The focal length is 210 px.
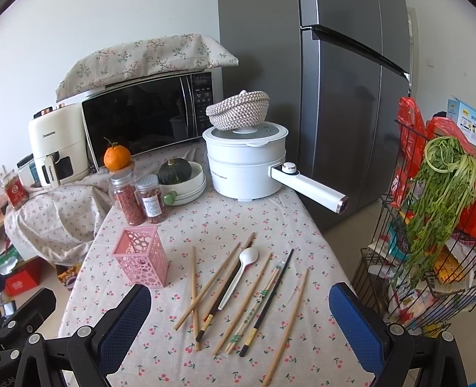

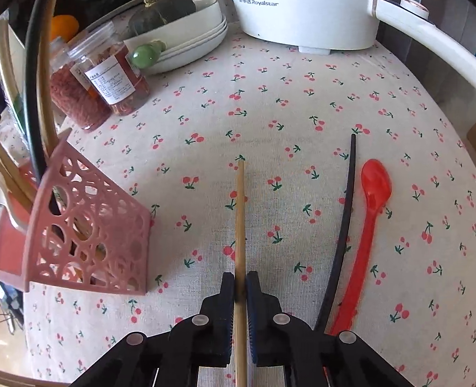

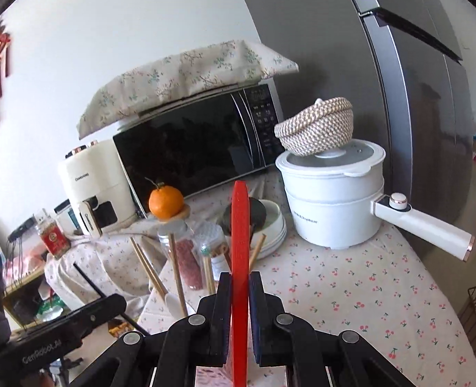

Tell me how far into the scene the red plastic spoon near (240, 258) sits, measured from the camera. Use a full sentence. The estimated depth of the red plastic spoon near (240, 258) from the camera is 10.9 centimeters.
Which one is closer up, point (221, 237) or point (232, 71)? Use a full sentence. Looking at point (221, 237) and point (232, 71), what sits nearer the lens is point (221, 237).
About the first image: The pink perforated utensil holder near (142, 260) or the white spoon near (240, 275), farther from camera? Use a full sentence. From the camera's viewpoint, the farther of the pink perforated utensil holder near (142, 260) and the white spoon near (240, 275) is the white spoon.
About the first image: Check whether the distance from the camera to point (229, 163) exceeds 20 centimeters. yes
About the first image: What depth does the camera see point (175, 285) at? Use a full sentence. Relative to the camera, point (175, 285) sits at a depth of 36.5 centimeters.
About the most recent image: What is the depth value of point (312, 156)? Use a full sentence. The range from the camera to point (312, 156) is 41.2 centimeters.
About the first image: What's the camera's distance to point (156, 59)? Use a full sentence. The range from the camera to point (156, 59) is 53.5 centimeters.
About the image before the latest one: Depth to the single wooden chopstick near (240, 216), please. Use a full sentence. As far as I can tell, the single wooden chopstick near (240, 216) is 14.1 centimeters from the camera.
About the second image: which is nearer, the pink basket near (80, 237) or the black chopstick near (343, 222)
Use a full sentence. Out of the pink basket near (80, 237) and the black chopstick near (343, 222), closest to the camera is the pink basket.
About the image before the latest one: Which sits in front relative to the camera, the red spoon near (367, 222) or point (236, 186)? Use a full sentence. In the depth comparison of the red spoon near (367, 222) and point (236, 186), the closer one is the red spoon near (367, 222).
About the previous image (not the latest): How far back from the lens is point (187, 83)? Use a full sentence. Point (187, 83) lies at roughly 23.1 centimeters from the camera.
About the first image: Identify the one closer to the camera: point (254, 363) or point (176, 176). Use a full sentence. Measured from the camera, the closer of point (254, 363) and point (176, 176) is point (254, 363).
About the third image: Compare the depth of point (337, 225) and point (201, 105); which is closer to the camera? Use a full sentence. Of point (337, 225) and point (201, 105), nearest the camera position is point (337, 225).
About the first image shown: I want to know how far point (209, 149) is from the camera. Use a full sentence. Seen from the camera, point (209, 149) lies at a depth of 55.5 centimeters.
